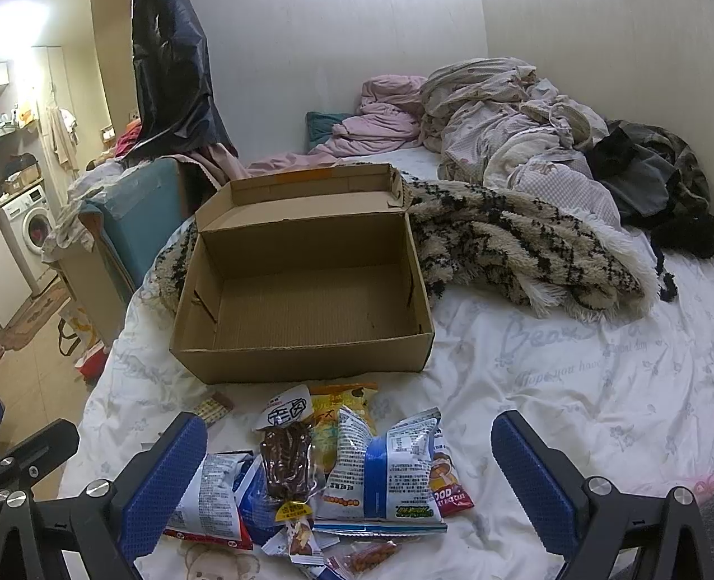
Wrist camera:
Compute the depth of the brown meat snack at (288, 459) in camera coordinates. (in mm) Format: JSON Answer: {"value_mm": 273}
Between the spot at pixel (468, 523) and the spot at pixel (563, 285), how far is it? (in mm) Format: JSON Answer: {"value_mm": 350}
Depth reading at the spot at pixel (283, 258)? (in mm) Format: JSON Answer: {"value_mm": 489}
